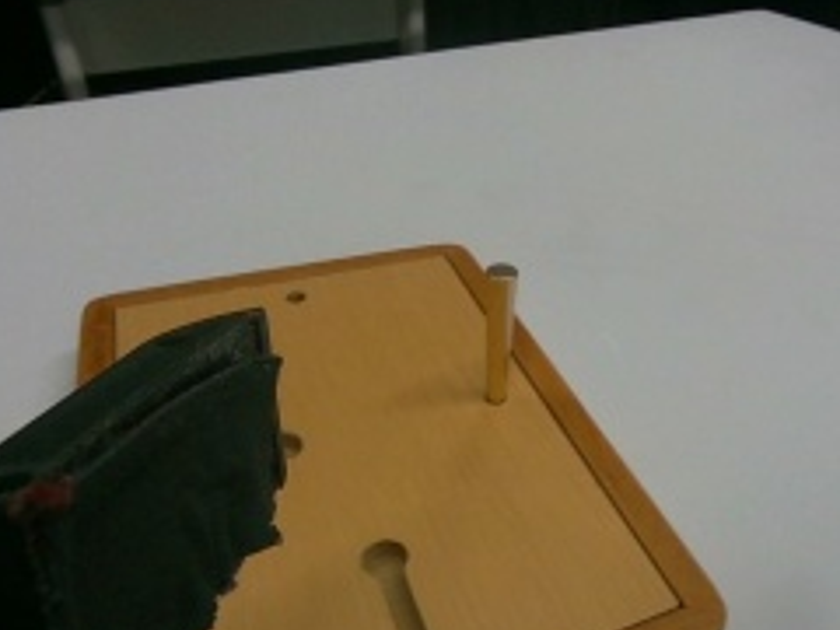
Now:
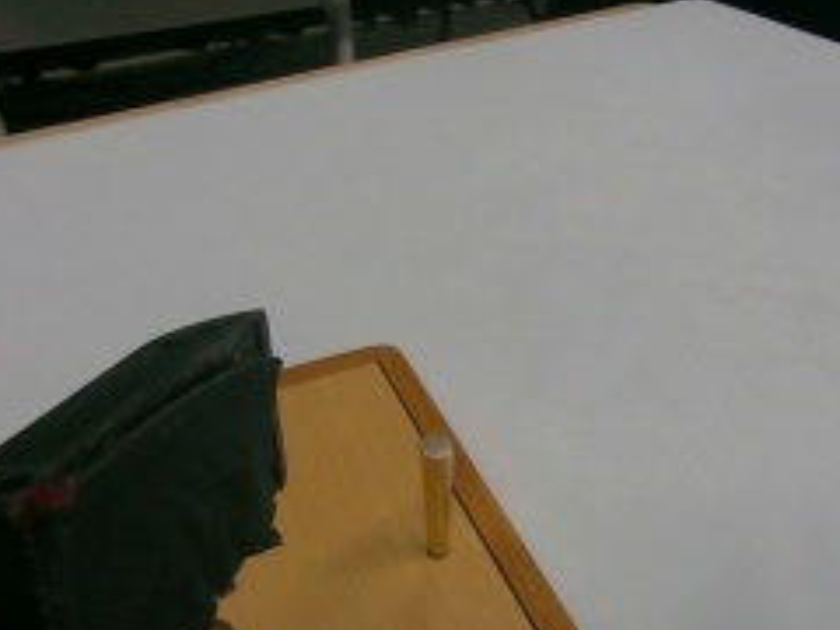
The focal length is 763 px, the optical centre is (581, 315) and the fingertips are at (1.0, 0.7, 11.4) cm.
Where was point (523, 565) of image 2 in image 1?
[576, 414]
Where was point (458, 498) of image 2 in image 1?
[516, 360]
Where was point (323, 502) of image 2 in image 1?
[390, 354]
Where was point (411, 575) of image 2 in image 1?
[469, 416]
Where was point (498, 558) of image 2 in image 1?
[553, 407]
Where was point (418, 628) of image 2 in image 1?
[474, 455]
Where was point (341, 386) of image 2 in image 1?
[410, 272]
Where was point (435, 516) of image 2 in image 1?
[495, 368]
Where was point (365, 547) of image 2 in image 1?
[427, 391]
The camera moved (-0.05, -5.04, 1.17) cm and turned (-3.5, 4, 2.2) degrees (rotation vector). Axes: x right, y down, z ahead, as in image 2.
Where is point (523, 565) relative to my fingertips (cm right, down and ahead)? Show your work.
Same point in image 1: (576, 414)
Lens distortion: small
With the camera's turn undone = (576, 414) rotated by (3.5, -4, -2.2) degrees = (526, 368)
Disparity in y = 368 - 565 = -197 px
Pixels from centre = 368 - 315 = 53 px
Depth = (focal length · move down - pixels from centre · move ahead) / disparity = (763 · (-5.04) - 53 · 1.17) / (-197) = (-3845.52 - 62.01) / (-197) = -3907.53 / (-197) = 19.8 cm
Right of the camera = (x - centre x) · depth / focal length = (523 - 581) · 19.8 / 763 = -1.5 cm
Down from the camera = (y - centre y) · depth / focal length = (565 - 315) · 19.8 / 763 = 6.5 cm
Offset = (right, down, depth) - fingertips = (-1.5, 6.5, 19.8) - (1.0, 0.7, 11.4) = (-2.5, 5.8, 8.4) cm
If I closed now, would that point be between the fingertips? no
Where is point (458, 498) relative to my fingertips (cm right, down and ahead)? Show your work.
Same point in image 1: (516, 360)
Lens distortion: small
With the camera's turn undone = (516, 360) rotated by (3.5, -4, -2.2) degrees = (463, 317)
Disparity in y = 317 - 498 = -181 px
Pixels from centre = 317 - 315 = 2 px
Depth = (focal length · move down - pixels from centre · move ahead) / disparity = (763 · (-5.04) - 2 · 1.17) / (-181) = (-3845.52 - 2.34) / (-181) = -3847.86 / (-181) = 21.3 cm
Right of the camera = (x - centre x) · depth / focal length = (458 - 581) · 21.3 / 763 = -3.4 cm
Down from the camera = (y - centre y) · depth / focal length = (498 - 315) · 21.3 / 763 = 5.1 cm
Offset = (right, down, depth) - fingertips = (-3.4, 5.1, 21.3) - (1.0, 0.7, 11.4) = (-4.4, 4.4, 9.9) cm
If I closed now, would that point be between the fingertips? no
